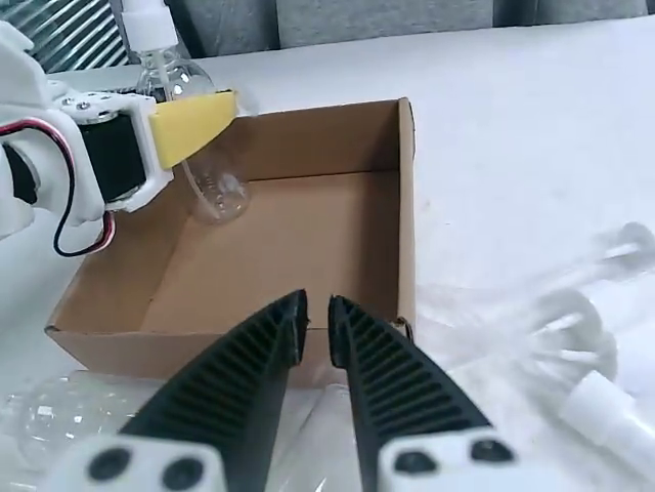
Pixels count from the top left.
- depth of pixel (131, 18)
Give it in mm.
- roughly 226 millimeters
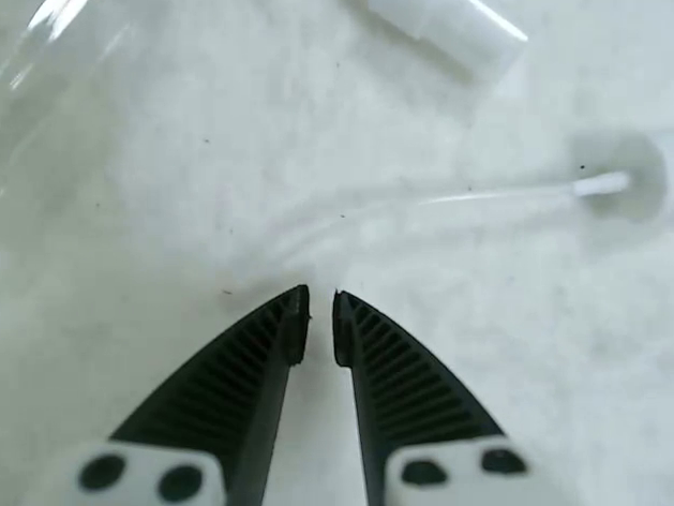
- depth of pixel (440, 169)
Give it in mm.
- roughly 145 millimeters
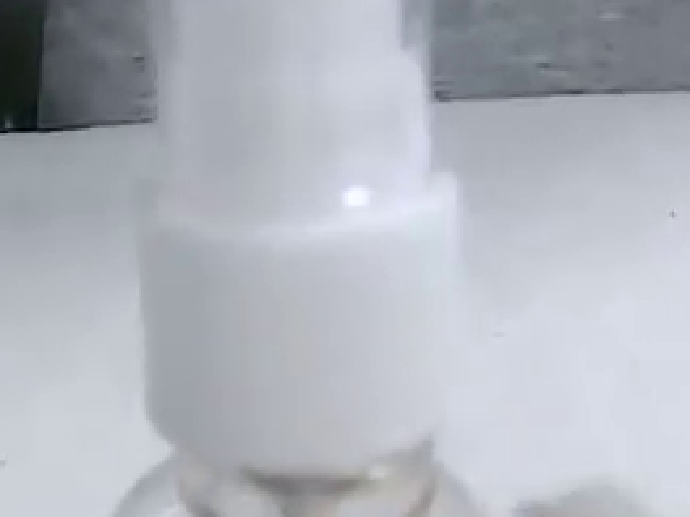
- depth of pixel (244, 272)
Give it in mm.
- roughly 80 millimeters
